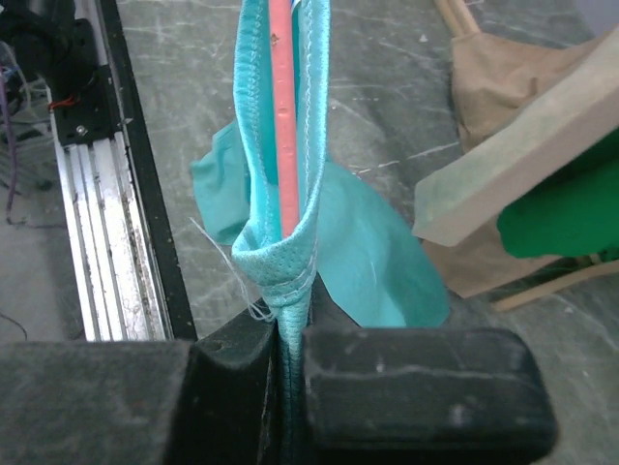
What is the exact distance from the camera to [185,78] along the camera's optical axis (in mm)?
548

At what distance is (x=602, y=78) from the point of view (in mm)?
174

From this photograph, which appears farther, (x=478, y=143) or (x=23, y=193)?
(x=23, y=193)

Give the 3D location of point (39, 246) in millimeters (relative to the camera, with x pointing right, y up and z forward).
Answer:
(-841, -51, 1139)

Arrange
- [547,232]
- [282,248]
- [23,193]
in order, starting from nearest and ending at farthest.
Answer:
[282,248] < [547,232] < [23,193]

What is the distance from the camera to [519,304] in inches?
18.02

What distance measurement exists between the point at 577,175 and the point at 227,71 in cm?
47.2

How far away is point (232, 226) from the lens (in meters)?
0.472

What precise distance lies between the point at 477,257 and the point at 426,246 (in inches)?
2.56

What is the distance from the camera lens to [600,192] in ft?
0.775

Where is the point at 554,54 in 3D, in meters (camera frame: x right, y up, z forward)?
(0.333, 0.245, 0.527)

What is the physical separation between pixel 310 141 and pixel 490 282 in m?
0.436

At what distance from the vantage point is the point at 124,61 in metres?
0.557

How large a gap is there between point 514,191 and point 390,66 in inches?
15.94

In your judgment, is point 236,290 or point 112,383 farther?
point 236,290

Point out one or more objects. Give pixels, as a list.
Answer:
- hanger (282, 117)
- t-shirt (372, 252)

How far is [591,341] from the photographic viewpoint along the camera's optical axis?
0.470 meters

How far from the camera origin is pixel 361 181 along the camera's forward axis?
0.493 meters
